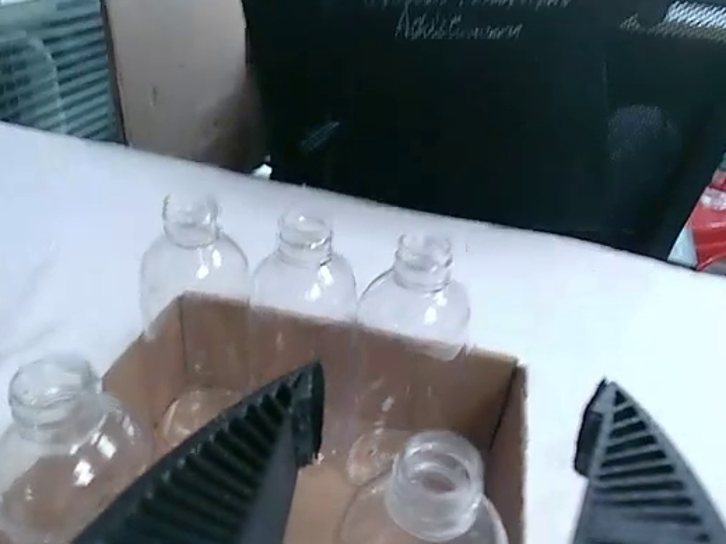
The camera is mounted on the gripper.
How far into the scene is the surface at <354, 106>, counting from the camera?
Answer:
Looks like 59.5 cm.
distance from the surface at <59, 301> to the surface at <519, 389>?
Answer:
Roughly 25.5 cm.
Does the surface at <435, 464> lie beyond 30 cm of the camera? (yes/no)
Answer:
no
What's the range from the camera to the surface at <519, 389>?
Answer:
24.0 cm, roughly.
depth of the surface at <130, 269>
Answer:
38.3 cm.
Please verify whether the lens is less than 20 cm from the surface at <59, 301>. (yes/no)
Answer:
no
